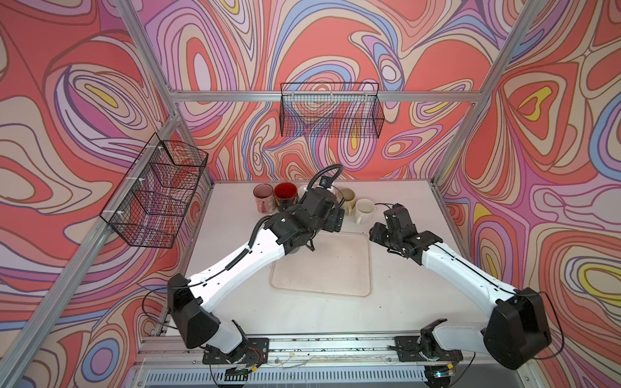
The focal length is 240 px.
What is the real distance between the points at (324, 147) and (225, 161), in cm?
49.3
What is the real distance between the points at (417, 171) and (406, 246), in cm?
75.6
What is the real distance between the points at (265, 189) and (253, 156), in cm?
21.9
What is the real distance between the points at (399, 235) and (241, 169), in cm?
87.0
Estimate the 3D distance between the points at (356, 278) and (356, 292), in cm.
6.0
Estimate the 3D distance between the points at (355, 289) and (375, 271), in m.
0.106
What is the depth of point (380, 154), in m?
1.157
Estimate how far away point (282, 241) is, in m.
0.476
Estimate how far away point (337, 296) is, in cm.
86.3
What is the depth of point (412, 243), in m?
0.597
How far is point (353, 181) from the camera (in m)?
1.251
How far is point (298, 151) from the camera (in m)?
1.139
